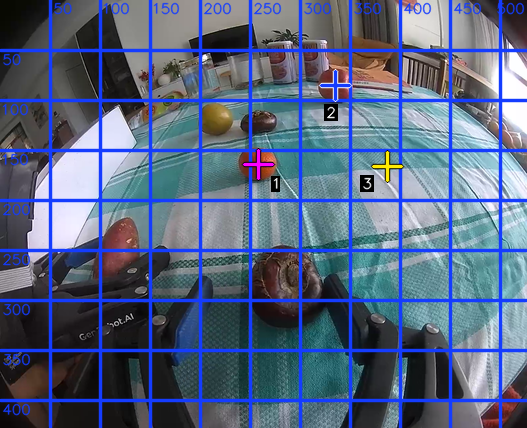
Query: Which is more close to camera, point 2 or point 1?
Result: Point 1.
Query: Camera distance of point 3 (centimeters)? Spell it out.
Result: Eighteen centimetres.
